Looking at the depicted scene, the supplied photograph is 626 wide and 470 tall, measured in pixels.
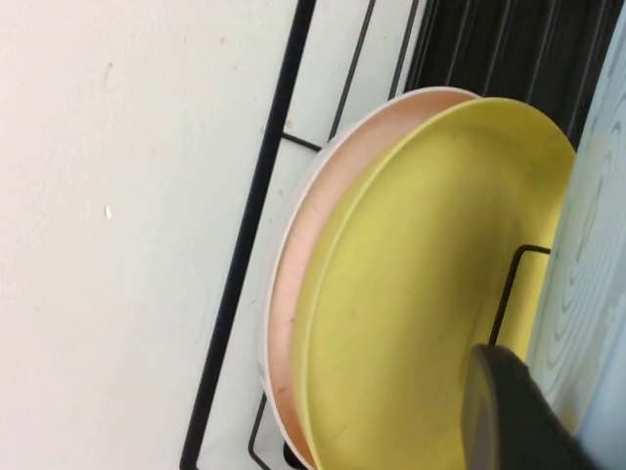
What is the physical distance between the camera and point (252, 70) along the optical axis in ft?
1.20

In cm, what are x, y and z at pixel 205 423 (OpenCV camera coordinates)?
(-6.7, 11.8, 38.8)

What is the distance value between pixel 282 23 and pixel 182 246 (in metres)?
0.15

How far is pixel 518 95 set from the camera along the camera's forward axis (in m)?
0.40

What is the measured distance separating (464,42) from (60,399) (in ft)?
1.17

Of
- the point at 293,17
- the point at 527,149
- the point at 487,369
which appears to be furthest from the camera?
the point at 293,17

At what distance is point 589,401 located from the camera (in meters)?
0.10

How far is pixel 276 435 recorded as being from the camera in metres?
0.43

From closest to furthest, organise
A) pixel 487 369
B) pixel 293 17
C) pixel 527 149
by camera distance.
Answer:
pixel 487 369, pixel 527 149, pixel 293 17

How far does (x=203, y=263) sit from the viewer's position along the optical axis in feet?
1.21

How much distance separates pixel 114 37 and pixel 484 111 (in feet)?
0.62

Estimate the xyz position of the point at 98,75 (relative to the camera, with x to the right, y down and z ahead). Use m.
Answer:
(-0.107, -0.085, 0.302)

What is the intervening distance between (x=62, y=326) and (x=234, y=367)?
0.12 metres

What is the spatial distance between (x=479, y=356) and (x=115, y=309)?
0.27 m

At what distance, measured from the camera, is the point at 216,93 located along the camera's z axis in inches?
13.82

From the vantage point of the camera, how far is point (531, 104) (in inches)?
15.28

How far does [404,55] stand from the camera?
0.46 m

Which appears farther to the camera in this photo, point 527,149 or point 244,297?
point 244,297

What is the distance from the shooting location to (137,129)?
1.060 feet

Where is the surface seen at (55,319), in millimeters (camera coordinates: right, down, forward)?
(-133, 40, 311)

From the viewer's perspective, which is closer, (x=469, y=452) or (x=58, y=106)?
(x=469, y=452)

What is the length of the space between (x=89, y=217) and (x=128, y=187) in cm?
2.7

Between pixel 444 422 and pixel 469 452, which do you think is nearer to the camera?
pixel 469 452
